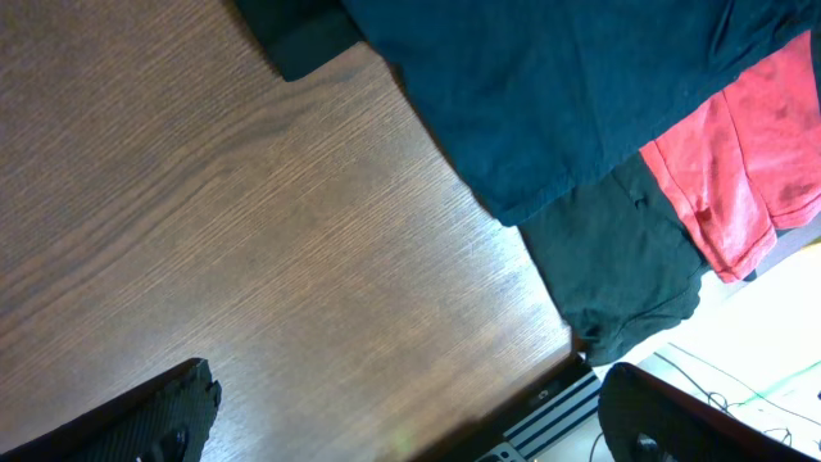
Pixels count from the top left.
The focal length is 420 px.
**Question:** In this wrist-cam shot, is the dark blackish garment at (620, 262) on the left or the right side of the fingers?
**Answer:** Confirmed: right.

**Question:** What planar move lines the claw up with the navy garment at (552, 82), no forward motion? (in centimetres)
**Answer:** Roughly 9.0 centimeters to the right and 4.7 centimeters up.

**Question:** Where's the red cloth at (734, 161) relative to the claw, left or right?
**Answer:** Going by the photo, right.

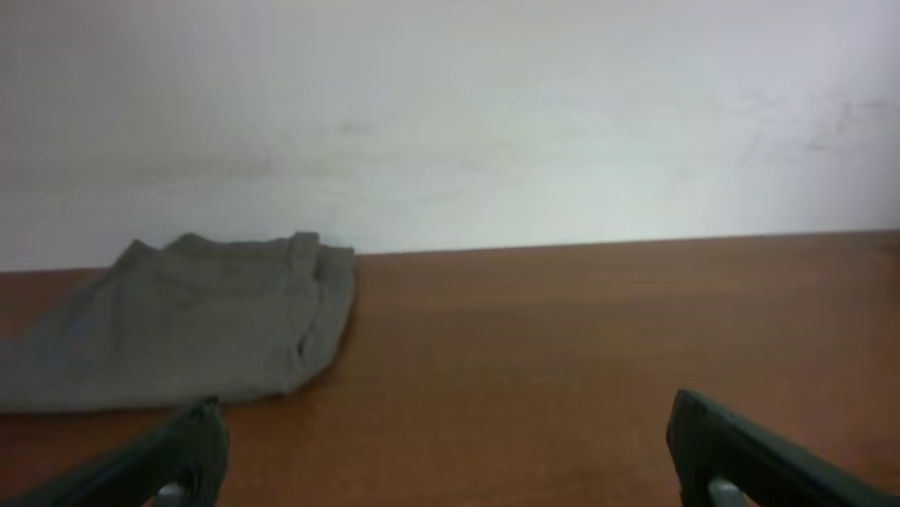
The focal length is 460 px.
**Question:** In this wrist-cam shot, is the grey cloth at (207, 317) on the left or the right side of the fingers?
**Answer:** Confirmed: left.

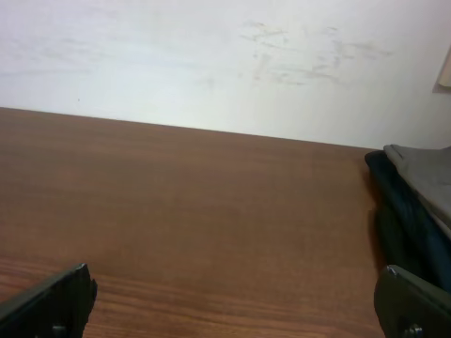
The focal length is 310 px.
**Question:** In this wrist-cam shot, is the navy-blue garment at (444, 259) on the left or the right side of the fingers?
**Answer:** Confirmed: right.

